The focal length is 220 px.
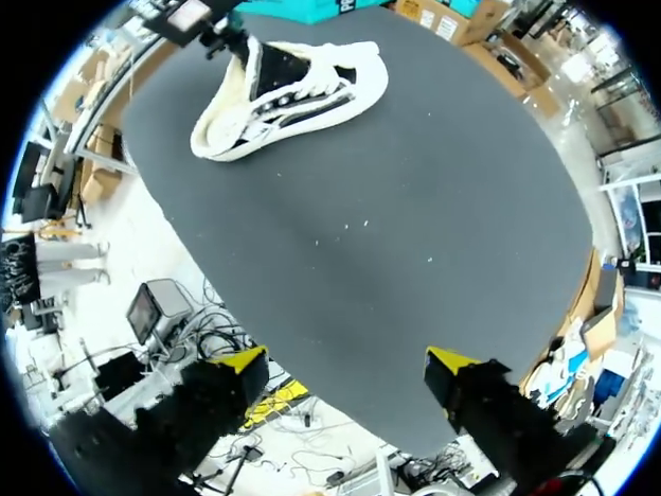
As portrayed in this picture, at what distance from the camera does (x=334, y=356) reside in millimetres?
270

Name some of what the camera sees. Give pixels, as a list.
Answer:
- shoe (286, 86)

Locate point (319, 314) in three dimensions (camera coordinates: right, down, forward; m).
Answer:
(-0.015, 0.084, 0.274)

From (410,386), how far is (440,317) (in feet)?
0.369

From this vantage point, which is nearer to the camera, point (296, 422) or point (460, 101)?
point (460, 101)

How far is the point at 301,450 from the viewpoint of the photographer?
0.988 metres

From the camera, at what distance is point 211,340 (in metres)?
0.925

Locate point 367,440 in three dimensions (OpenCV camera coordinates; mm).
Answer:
(208, 1177, 974)

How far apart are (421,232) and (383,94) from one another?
0.227 meters

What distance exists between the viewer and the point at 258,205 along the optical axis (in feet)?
0.936

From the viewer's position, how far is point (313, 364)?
0.271 metres

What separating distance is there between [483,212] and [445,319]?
0.168 meters

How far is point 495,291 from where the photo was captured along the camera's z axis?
10.36 inches

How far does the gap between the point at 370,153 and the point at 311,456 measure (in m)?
1.663

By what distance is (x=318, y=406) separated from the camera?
3.276 feet

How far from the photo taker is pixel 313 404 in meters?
1.002

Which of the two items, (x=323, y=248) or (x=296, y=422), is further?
(x=296, y=422)
